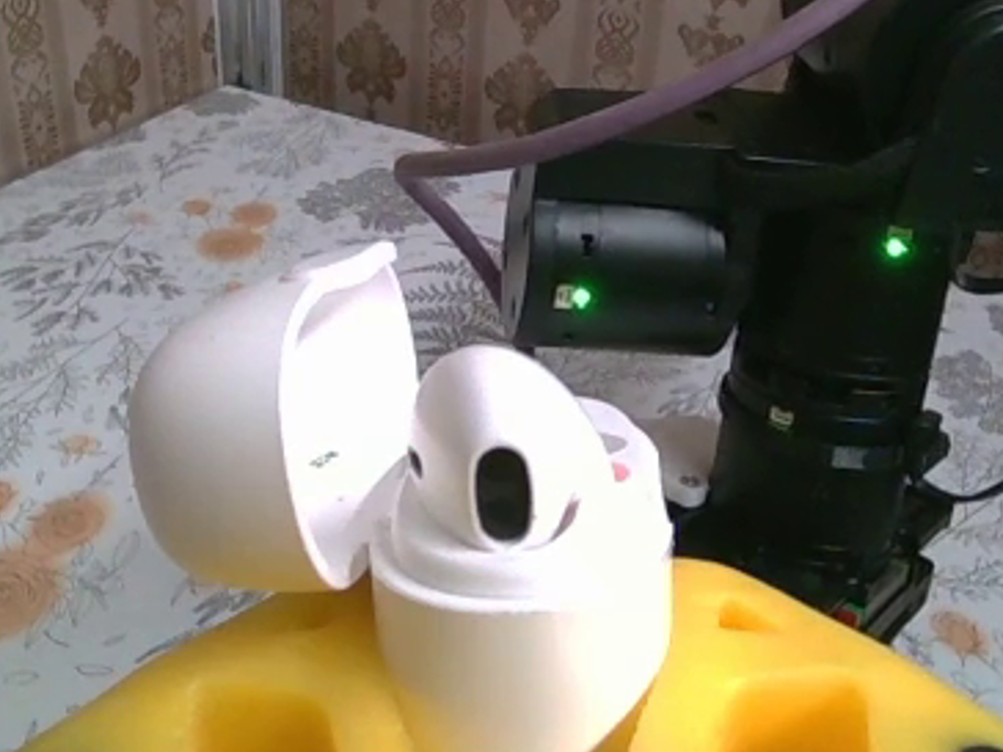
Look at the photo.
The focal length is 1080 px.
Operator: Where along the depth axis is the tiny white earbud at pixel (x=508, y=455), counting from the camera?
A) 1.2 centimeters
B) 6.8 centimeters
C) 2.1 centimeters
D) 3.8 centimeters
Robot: B
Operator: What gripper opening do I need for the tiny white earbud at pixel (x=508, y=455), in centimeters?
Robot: 1.2 centimeters
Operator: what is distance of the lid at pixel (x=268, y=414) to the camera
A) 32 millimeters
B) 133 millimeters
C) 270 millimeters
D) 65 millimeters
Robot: D
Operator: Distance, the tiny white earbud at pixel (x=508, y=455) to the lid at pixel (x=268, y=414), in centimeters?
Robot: 1.5 centimeters
